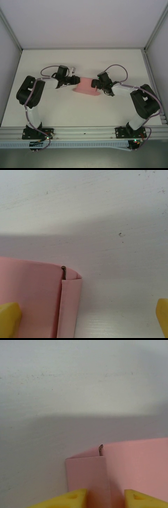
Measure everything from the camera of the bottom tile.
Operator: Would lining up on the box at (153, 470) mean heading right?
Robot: yes
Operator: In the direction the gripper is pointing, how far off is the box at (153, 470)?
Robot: 1.0in
